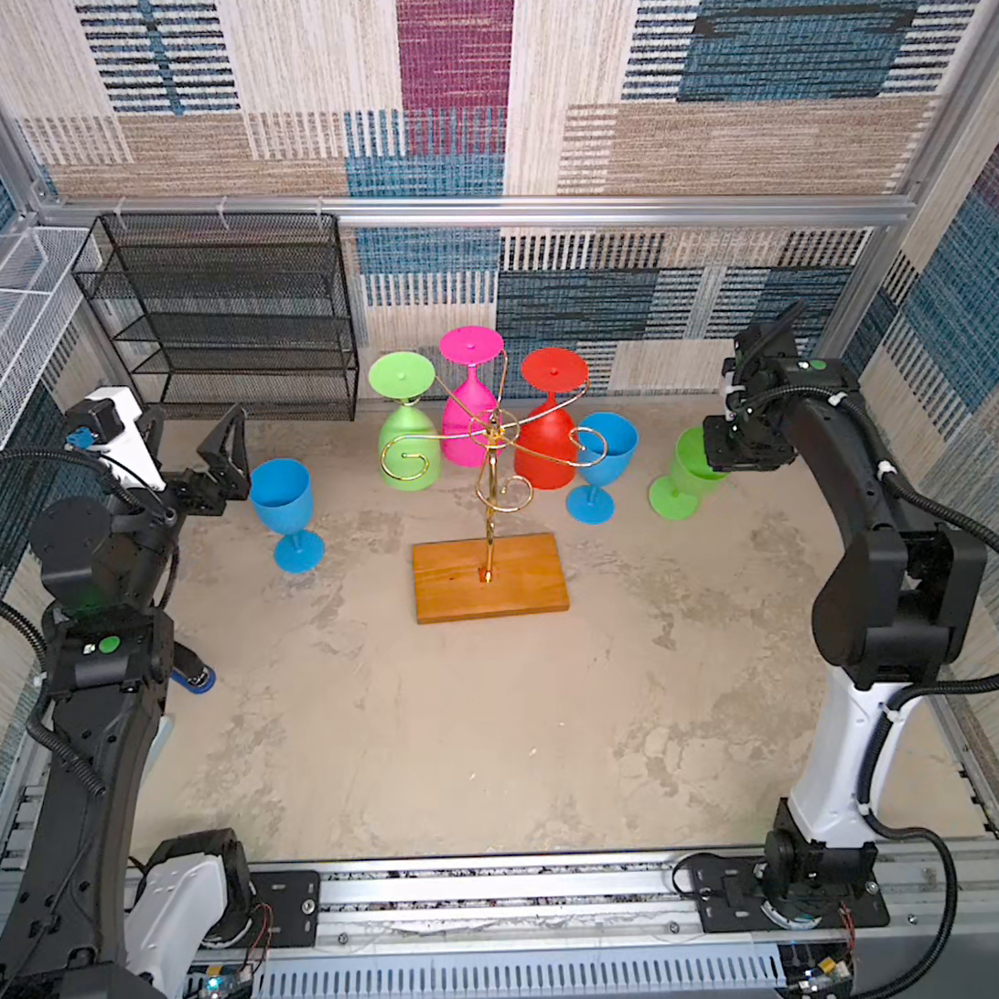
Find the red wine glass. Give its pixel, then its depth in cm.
(546, 444), 84.0 cm
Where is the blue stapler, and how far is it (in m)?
(188, 669), 0.875 m
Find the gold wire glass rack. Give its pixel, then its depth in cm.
(402, 454), 84.1 cm
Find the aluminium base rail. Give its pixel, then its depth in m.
(517, 933), 0.740 m
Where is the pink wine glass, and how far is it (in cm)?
(472, 423), 76.8 cm
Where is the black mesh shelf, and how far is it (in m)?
(208, 307), 1.105 m
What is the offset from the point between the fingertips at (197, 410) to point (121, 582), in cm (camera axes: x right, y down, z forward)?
-1.0, 14.7, -13.6
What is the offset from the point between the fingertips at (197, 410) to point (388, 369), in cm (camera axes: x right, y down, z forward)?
17.8, -5.8, 11.7
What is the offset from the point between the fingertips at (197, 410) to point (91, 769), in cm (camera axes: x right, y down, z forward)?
0.7, 26.0, -21.7
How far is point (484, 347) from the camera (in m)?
0.82
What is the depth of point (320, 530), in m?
1.07
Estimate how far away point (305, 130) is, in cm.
88.6
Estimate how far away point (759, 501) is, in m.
1.07
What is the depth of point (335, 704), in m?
0.90
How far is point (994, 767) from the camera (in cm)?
85.6
